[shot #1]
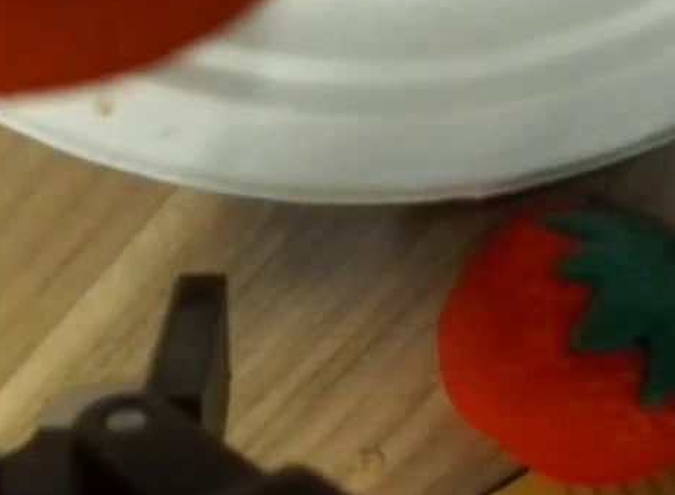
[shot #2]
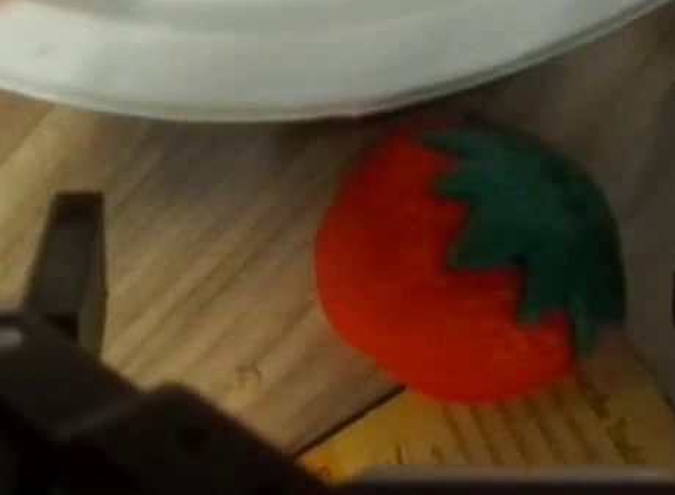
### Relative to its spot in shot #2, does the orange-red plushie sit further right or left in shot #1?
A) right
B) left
A

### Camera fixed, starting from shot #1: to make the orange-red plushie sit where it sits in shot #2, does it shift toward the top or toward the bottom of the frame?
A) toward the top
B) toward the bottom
A

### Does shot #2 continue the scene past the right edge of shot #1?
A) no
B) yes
B

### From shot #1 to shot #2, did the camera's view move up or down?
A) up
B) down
B

